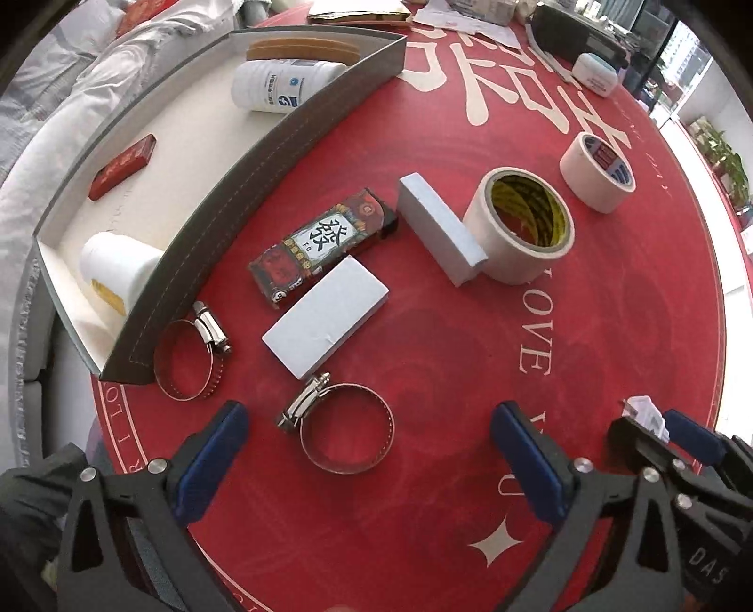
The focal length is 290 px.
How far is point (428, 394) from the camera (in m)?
0.114
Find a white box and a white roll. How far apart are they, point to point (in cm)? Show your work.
White box: pixel (335, 307), depth ≈ 11.2 cm
White roll: pixel (597, 175), depth ≈ 11.7 cm
Offset across the image ≈ 17.2 cm
Depth offset = 11.7 - 11.2 = 0.5 cm
Straight-line distance = √(offset across the image² + depth offset²) = √(17.2² + 0.5²) = 17.2 cm
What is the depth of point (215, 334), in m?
0.108
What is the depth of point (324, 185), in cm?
13.9
